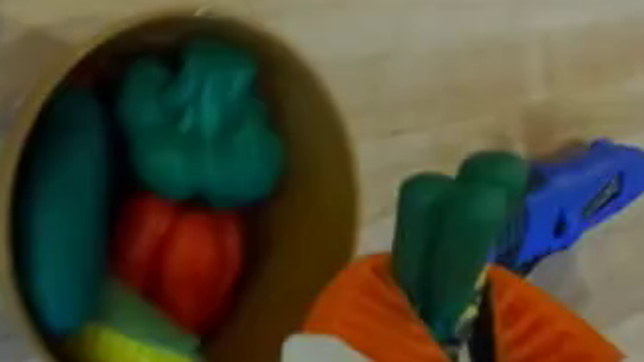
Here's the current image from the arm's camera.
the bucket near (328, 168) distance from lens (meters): 0.291
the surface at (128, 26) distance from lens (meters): 0.223
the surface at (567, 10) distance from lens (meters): 0.526
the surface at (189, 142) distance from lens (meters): 0.255
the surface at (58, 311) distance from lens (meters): 0.216
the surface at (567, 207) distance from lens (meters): 0.466
